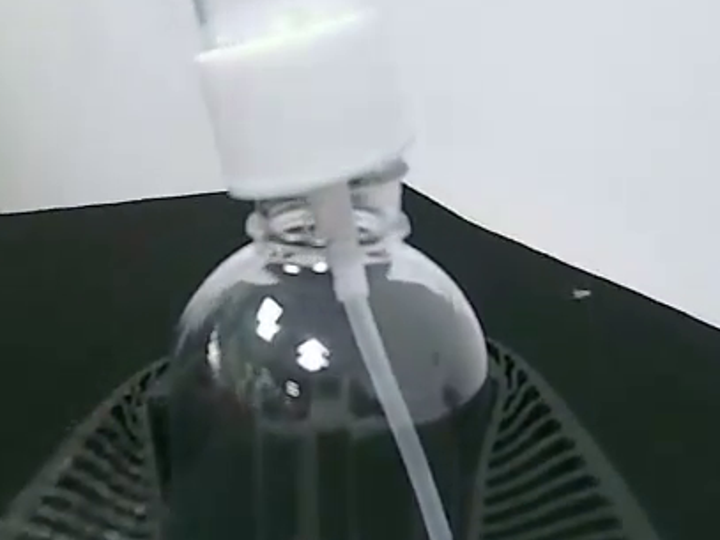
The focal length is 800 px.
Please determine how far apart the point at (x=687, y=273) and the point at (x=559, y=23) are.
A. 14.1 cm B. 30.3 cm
A
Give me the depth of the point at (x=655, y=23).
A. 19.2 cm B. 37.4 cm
B
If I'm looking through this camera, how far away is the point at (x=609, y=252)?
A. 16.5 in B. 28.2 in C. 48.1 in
A
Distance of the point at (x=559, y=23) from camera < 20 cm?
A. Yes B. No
B
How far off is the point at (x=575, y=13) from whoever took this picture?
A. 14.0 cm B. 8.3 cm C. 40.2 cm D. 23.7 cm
C
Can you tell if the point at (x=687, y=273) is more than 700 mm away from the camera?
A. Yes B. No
B
